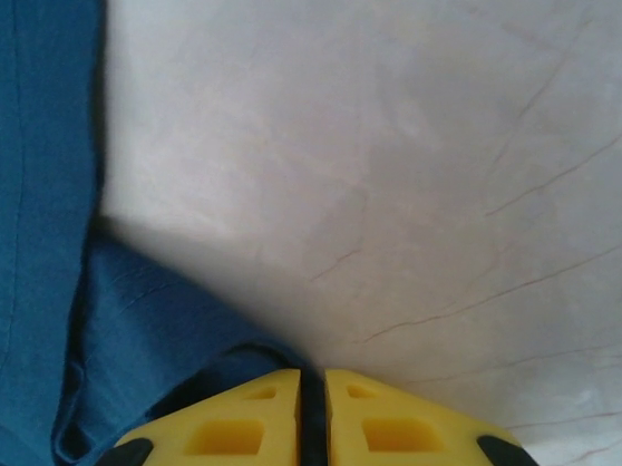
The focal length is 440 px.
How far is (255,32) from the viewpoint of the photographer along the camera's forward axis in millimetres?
71

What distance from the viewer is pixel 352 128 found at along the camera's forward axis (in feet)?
0.236

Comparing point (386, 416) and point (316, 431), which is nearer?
point (386, 416)

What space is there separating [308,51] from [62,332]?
0.086 metres

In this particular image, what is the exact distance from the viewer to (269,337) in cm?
9.1

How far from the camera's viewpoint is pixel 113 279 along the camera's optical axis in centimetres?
9.4

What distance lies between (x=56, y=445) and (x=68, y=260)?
5.6 cm

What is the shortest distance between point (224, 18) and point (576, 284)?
0.234 ft

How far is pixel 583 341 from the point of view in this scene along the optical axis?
0.071m

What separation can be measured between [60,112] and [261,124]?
44 millimetres

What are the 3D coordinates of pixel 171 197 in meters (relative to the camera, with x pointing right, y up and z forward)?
(-0.029, 0.007, 0.091)

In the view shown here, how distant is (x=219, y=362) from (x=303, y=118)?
0.162ft

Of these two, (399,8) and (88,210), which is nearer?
(399,8)

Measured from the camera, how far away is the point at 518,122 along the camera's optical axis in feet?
0.206

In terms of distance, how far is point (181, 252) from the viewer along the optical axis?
0.315ft

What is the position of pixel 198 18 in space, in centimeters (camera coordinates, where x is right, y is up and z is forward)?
(-1.9, 3.7, 7.4)

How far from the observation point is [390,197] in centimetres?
7.4

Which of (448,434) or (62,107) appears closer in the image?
(448,434)

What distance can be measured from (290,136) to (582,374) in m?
0.064

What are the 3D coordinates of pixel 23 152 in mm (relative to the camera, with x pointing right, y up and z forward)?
(-62, 17, 93)

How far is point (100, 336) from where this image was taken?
99 millimetres
